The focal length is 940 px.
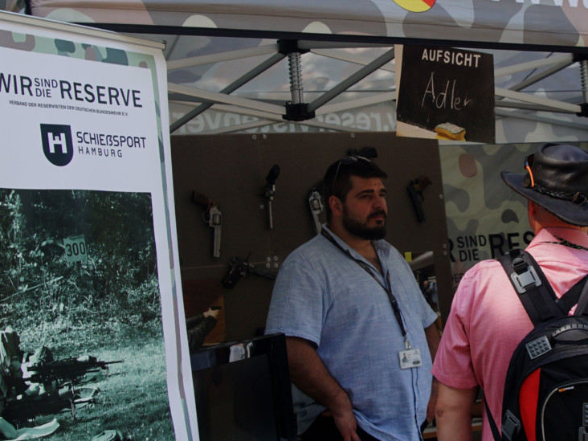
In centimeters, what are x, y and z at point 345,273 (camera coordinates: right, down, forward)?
(18, 18, 323)

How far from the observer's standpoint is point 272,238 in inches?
176

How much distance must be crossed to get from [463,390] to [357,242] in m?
1.30

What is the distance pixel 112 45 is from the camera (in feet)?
6.82

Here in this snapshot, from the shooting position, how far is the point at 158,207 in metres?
2.11

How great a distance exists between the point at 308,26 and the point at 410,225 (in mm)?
2577

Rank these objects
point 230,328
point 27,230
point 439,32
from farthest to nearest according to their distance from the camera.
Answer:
point 230,328, point 439,32, point 27,230

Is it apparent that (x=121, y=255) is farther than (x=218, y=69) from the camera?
No

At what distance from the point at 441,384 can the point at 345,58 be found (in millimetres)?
2640

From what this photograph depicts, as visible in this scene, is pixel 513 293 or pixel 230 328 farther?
pixel 230 328

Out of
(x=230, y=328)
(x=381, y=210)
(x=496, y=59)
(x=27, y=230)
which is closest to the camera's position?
(x=27, y=230)

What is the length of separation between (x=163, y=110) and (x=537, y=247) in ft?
2.90

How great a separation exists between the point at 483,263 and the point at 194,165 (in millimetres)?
2522

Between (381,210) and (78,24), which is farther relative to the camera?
(381,210)

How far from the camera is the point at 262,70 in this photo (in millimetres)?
4284

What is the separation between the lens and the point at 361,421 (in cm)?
319

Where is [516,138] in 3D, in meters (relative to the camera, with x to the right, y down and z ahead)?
(1.46, -0.54, 6.06)

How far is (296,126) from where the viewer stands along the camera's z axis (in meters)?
5.16

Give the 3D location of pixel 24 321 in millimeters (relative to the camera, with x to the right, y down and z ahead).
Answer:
(-489, 189, 1863)

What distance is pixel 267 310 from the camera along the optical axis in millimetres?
4492

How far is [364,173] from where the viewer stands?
3.30 meters

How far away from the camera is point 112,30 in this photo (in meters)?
2.25

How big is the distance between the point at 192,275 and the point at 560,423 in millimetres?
2682
